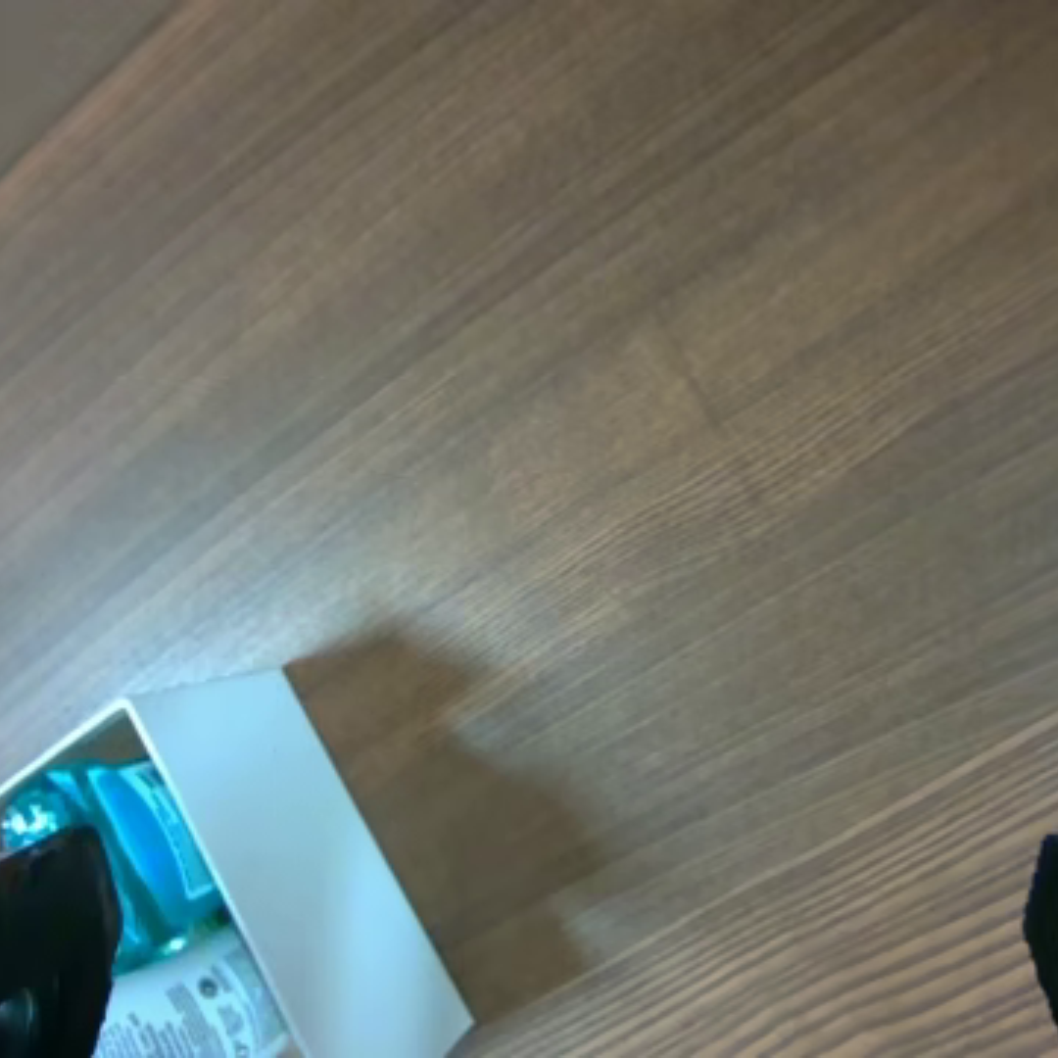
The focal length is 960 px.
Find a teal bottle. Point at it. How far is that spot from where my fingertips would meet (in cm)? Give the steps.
Where the fingertips would meet: pixel (594, 875), depth ≈ 9.5 cm
Teal bottle: pixel (107, 794), depth ≈ 34.7 cm
Forward = object depth − fingertip depth = 34.7 − 9.5 = 25.2 cm
Right of the fingertips ≈ -17.9 cm
Down from the fingertips ≈ 6.4 cm
Total distance = √(forward² + right² + down²) = √(25.2² + (-17.9)² + 6.4²) = 31.6 cm
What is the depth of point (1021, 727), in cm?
36.7
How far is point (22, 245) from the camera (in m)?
0.507
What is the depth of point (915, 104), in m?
0.385
